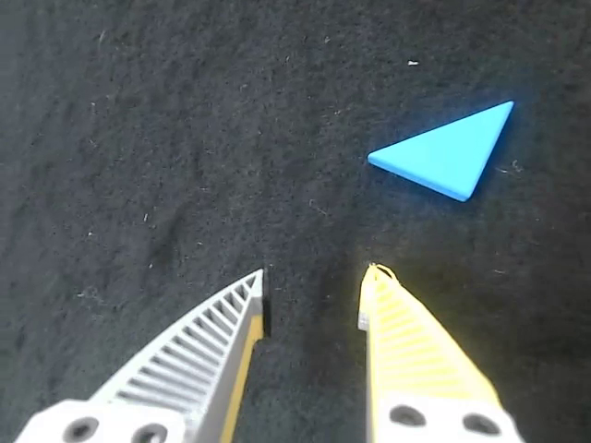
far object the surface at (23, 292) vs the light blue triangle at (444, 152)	surface at (23, 292)
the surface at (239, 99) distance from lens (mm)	159
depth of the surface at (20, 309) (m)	0.166
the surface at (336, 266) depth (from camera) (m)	0.140
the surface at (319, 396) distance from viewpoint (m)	0.135
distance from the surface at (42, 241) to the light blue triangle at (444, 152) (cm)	15.4
